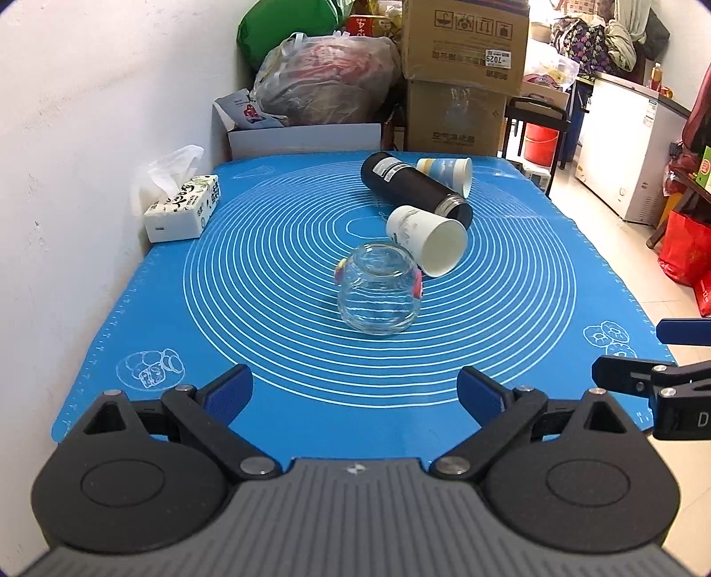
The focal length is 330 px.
farther from viewpoint the surface at 329,54 vs the surface at 87,186: The surface at 329,54
depth excess of the surface at 237,63 over the surface at 126,412: 654 mm
the surface at 329,54 ↔ the surface at 536,334 distance: 739 mm
straight-line distance the surface at 126,412 to the surface at 477,180: 648 mm
